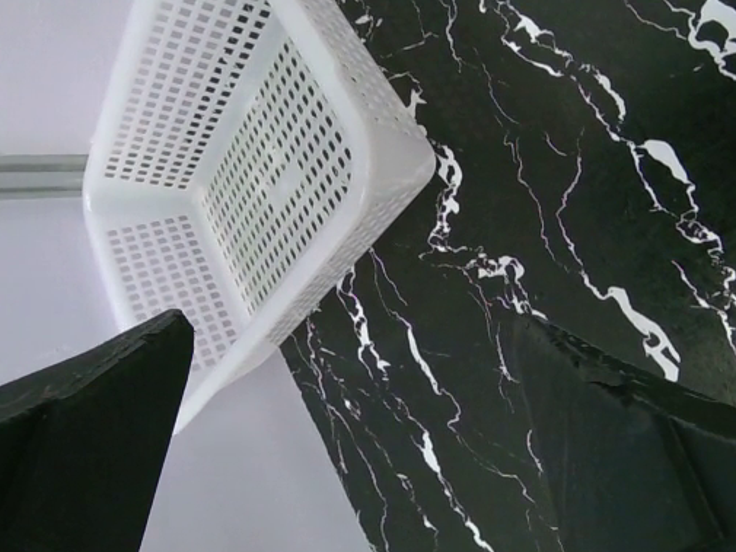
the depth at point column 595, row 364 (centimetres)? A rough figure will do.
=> about 11 cm
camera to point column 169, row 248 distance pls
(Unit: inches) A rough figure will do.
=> about 22 in
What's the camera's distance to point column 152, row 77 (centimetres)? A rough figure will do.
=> about 45 cm
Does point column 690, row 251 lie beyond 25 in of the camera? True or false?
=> false
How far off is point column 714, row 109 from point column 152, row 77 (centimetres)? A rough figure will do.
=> about 40 cm
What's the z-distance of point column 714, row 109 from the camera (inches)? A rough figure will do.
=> about 10 in
